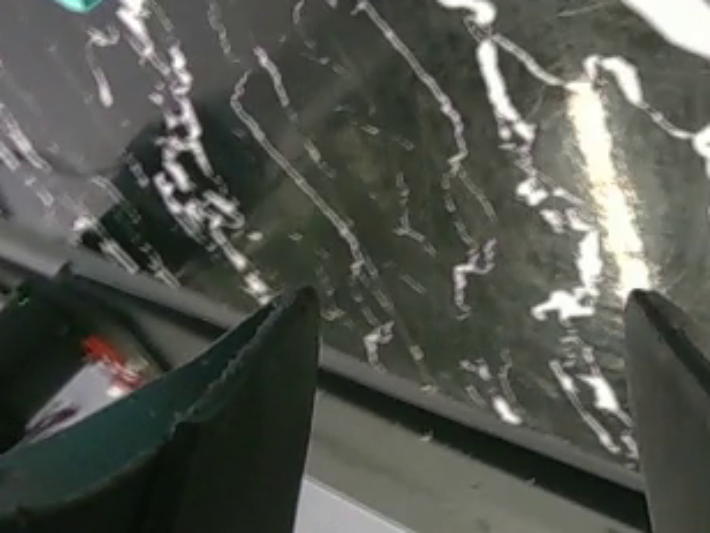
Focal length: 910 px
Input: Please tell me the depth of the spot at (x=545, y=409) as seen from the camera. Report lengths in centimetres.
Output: 29.1
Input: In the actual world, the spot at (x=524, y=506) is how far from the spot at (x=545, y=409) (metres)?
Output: 0.087
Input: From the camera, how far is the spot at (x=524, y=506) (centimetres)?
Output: 36.3
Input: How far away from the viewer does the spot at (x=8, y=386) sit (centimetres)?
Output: 56.5
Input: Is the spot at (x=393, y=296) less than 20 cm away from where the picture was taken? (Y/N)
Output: N
